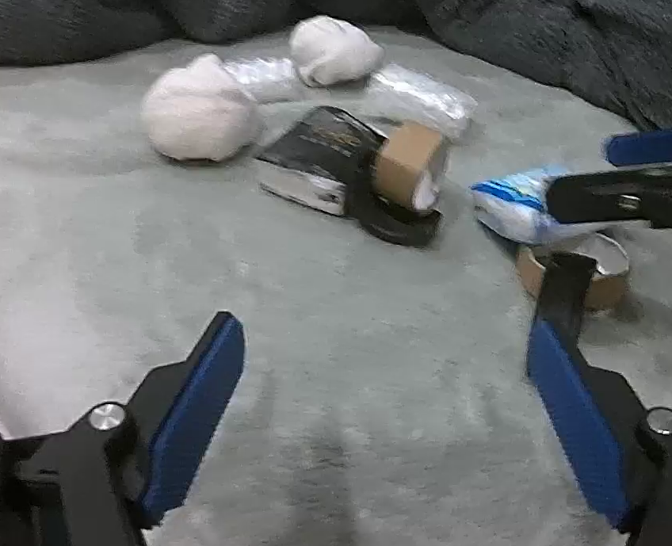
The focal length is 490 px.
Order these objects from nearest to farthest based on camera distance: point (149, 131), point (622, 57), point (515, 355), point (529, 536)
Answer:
1. point (529, 536)
2. point (515, 355)
3. point (149, 131)
4. point (622, 57)

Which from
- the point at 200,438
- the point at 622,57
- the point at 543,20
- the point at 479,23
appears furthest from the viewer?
the point at 479,23

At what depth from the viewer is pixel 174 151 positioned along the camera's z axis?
0.26 m

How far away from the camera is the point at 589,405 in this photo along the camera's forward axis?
0.08 metres

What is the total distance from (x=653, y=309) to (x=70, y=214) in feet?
1.01

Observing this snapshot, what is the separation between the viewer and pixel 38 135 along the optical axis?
29.1 centimetres

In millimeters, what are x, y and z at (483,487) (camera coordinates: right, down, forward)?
(47, 75, 149)

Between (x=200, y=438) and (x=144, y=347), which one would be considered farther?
(x=144, y=347)

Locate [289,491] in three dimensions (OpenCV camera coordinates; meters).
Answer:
(-0.017, 0.074, 0.152)

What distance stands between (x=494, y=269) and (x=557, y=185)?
6.1 cm

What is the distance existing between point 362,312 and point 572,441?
12.0cm

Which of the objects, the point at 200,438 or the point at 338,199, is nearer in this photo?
the point at 200,438

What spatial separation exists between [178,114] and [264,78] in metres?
0.08

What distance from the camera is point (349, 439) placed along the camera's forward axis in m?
0.16

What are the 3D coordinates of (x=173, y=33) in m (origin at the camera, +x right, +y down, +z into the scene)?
(-0.165, -0.227, 0.418)

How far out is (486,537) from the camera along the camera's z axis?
13.7 cm

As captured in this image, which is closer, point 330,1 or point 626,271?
point 626,271

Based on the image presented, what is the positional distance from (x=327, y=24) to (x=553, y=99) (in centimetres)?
19.6

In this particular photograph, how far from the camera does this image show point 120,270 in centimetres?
21.5

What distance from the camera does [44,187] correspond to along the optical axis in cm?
25.7

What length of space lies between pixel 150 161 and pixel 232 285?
0.377 ft

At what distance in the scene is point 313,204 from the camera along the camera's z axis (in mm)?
243

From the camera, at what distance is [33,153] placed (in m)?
0.28
